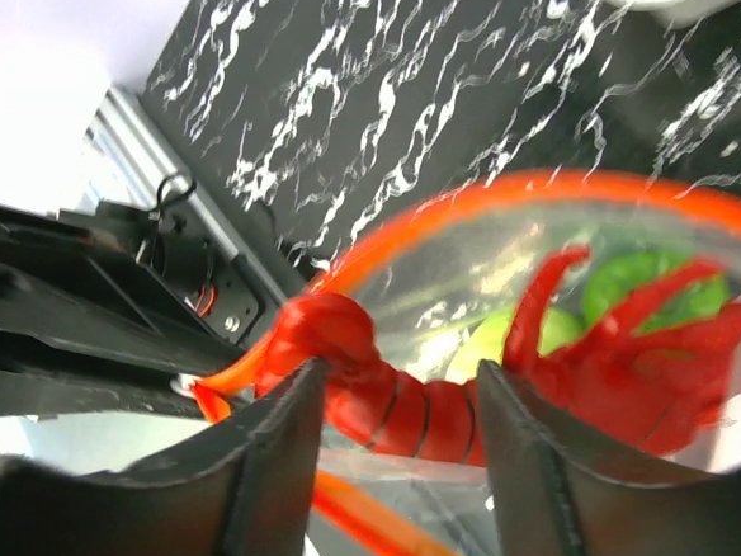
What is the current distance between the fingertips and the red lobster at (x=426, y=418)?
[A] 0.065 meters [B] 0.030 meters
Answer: B
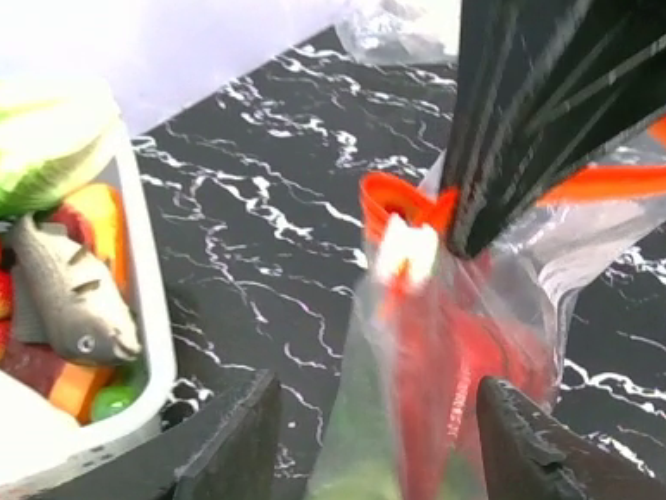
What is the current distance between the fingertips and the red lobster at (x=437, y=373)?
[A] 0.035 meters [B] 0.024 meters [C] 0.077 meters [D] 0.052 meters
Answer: A
